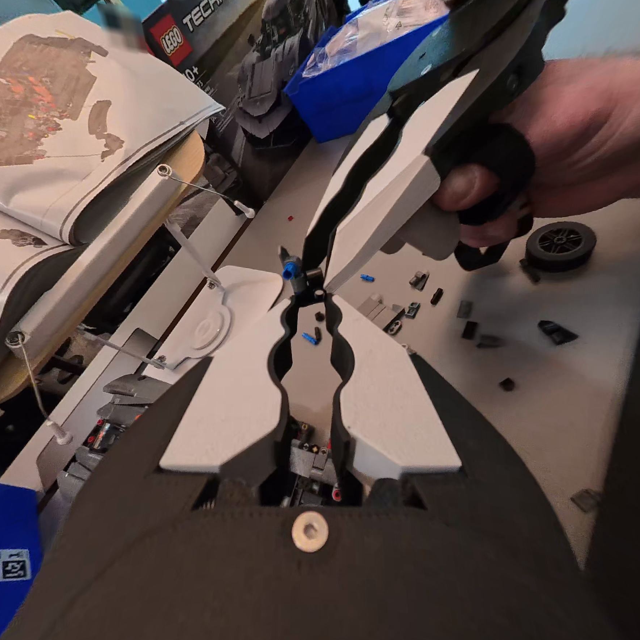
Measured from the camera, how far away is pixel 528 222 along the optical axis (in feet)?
0.619

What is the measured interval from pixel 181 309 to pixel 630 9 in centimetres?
70.4

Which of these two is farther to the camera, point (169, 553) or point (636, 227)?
point (636, 227)

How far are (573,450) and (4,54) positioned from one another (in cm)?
56.7

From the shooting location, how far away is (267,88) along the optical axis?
1.633ft

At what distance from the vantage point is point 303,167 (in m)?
0.548

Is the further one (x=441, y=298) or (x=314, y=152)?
(x=314, y=152)

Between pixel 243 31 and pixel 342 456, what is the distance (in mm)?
609

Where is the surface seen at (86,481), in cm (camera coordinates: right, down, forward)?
(-4.8, 3.4, 5.8)

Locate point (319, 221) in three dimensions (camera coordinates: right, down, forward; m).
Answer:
(-0.001, -0.050, 0.151)

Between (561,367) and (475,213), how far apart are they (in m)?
0.137

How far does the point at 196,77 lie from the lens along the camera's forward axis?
0.411 m

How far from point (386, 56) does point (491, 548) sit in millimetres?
529

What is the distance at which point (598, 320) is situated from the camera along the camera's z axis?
0.212 metres

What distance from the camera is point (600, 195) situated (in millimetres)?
164

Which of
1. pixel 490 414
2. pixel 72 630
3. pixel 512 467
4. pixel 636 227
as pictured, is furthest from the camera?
pixel 636 227

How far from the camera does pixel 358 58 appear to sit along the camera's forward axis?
41.5cm

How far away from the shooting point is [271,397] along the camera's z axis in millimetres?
78

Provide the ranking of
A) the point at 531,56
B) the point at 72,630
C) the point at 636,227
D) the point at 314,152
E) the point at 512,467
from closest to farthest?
1. the point at 72,630
2. the point at 512,467
3. the point at 531,56
4. the point at 636,227
5. the point at 314,152

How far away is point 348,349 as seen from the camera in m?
0.097

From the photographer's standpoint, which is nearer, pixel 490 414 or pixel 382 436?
pixel 382 436

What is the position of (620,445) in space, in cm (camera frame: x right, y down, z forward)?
(16.8, 7.1, 16.6)

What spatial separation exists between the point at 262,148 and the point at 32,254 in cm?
40.1
